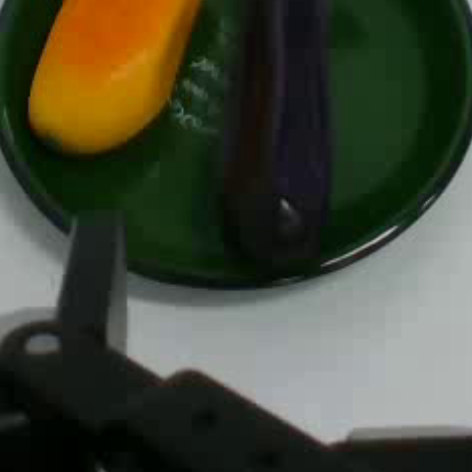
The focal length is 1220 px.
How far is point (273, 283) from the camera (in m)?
0.507
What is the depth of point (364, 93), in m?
0.566
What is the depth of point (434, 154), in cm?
53.0
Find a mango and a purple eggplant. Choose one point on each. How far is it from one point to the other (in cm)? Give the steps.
Mango: at (126, 35), depth ≈ 53.5 cm
Purple eggplant: at (283, 77), depth ≈ 52.5 cm
Difference across the image ≈ 7.1 cm
Depth difference = 53.5 - 52.5 = 1.0 cm
Straight-line distance = √(difference across the image² + depth difference²) = √(7.1² + 1.0²) = 7.2 cm
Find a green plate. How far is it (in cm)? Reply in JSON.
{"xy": [406, 47], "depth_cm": 57.5}
